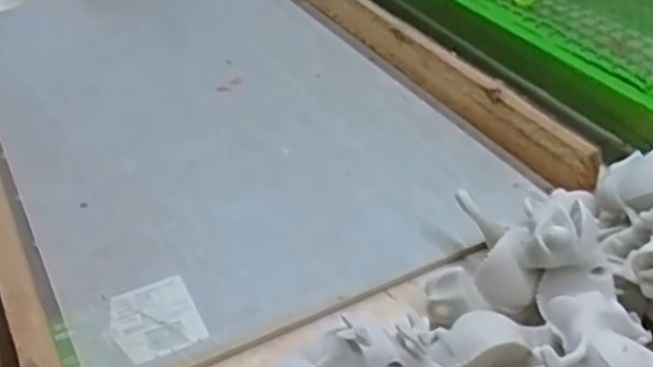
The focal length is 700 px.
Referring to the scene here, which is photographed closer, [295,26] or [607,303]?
[607,303]

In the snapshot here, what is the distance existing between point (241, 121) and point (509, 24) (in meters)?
0.238

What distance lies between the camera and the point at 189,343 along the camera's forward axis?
1.374 ft

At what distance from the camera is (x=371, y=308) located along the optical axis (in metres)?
0.447

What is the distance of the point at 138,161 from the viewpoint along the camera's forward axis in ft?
1.869

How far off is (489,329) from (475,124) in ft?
0.783

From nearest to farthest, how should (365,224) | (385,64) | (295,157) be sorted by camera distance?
(365,224) → (295,157) → (385,64)

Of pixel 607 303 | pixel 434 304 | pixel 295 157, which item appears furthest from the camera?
pixel 295 157

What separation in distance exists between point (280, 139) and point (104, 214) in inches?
6.26

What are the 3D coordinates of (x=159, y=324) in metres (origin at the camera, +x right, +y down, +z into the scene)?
(-0.108, 0.091, 0.434)

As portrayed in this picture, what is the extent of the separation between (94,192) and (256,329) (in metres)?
0.198

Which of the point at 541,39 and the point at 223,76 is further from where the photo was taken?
the point at 223,76

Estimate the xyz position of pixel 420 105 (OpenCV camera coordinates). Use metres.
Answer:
(0.080, -0.067, 0.625)

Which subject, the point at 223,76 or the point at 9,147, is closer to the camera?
the point at 9,147

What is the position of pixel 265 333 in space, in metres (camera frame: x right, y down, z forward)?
(-0.039, 0.093, 0.427)

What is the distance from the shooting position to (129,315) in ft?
1.443

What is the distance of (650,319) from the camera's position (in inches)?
16.22

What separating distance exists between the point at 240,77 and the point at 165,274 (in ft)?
0.884

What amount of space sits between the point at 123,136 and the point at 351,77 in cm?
22.3

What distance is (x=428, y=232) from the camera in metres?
0.490

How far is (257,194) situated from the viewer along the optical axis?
538mm

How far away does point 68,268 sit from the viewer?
0.480 metres

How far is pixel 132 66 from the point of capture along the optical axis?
0.683 m
